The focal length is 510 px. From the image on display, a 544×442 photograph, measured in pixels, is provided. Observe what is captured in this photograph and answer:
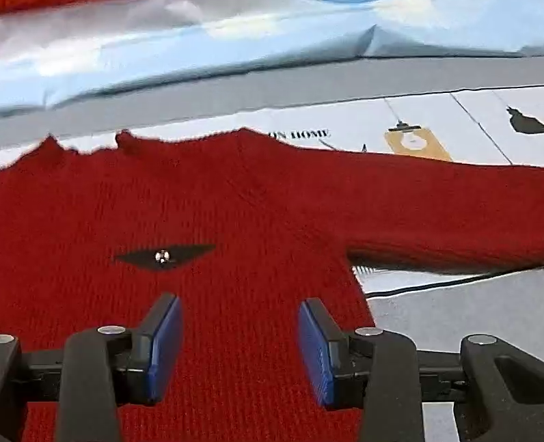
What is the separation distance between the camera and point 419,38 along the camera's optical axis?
28.52 inches

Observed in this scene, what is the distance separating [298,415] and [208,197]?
0.761 feet

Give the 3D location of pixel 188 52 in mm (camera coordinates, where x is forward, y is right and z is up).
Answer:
(741, -126, 255)

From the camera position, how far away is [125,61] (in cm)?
74.2

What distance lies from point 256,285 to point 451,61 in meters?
0.52

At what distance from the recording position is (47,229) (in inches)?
17.86

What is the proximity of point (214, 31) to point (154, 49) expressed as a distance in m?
0.10

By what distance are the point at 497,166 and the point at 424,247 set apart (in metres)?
0.16

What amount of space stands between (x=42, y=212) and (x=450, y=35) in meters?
0.64

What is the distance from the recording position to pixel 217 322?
0.37 m

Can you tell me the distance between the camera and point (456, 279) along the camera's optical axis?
1.306ft

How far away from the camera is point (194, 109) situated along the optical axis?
64.1 cm

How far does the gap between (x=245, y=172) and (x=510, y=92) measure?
0.41 metres

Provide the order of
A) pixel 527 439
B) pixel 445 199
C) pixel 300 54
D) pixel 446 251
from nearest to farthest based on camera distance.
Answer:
pixel 527 439, pixel 446 251, pixel 445 199, pixel 300 54

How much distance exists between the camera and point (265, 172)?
494 mm

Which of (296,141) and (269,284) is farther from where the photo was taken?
(296,141)

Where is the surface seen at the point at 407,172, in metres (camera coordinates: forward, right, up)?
(0.489, 0.133, 0.046)

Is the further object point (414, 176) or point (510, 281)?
point (414, 176)

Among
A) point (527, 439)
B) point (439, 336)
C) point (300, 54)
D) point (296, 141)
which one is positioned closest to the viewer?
point (527, 439)

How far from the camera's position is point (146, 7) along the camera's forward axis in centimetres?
78.5

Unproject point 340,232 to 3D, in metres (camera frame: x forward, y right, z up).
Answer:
(0.426, 0.057, -0.010)

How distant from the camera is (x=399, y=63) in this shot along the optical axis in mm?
715
